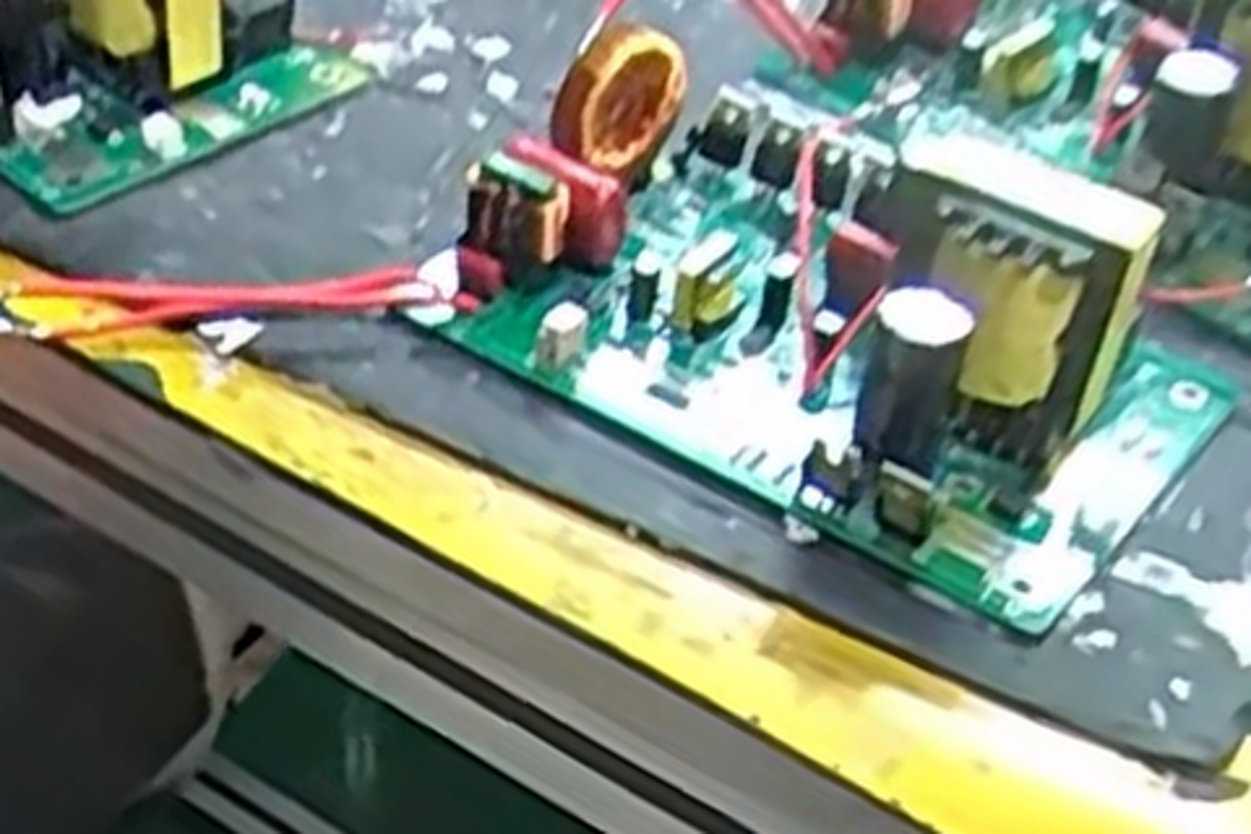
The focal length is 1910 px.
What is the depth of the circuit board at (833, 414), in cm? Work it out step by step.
Edge pixels: (489, 150), (1182, 473)
Actual span ≈ 14.9 cm
Span in the image = √((1182 − 489)² + (473 − 150)²) = 765 px
Distance from the camera = focal length × actual span / span in the image = 1910 × 14.9 / 765 = 37.2 cm
